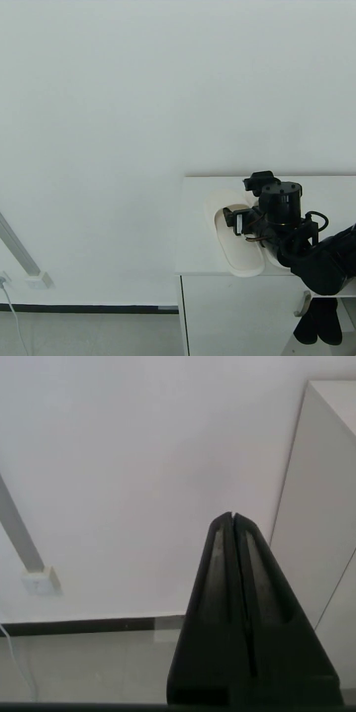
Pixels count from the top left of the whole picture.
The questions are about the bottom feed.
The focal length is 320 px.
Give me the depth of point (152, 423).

Approx. 45.8 centimeters.

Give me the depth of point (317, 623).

Approx. 40.5 centimeters.

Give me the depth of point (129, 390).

Approx. 42.8 centimeters.

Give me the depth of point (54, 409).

Approx. 44.3 centimeters.

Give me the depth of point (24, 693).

Approx. 72.9 centimeters.

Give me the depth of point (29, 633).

Approx. 78.9 centimeters.

